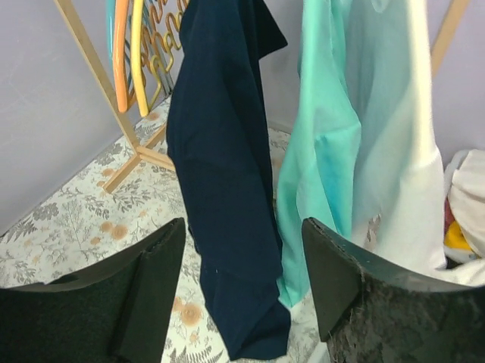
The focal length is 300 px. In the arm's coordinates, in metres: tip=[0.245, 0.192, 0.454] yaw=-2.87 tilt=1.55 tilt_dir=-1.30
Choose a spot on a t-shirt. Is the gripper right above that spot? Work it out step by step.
T-shirt: at (224, 151)
Going straight down, the gripper lands at: (272, 360)
Gap right in the image ≈ -0.024 m
Gap up in the image ≈ 0.111 m
Image right, in the arm's axes = (cos(yaw), sin(yaw)) = (cos(-2.87), sin(-2.87)) = (-0.963, -0.268)
Image up, in the arm's axes = (-sin(yaw), cos(yaw)) = (0.268, -0.963)
Move = gap right * image right + gap up * image up = -0.024 * (-0.963, -0.268) + 0.111 * (0.268, -0.963) = (0.053, -0.100) m
Target = tip + move = (0.245, 0.192) + (0.053, -0.100) = (0.298, 0.092) m
Distance to move = sqrt(0.053^2 + (-0.100)^2) = 0.113 m
Lined up (within 0.02 m)? 0.113 >= 0.02, so no
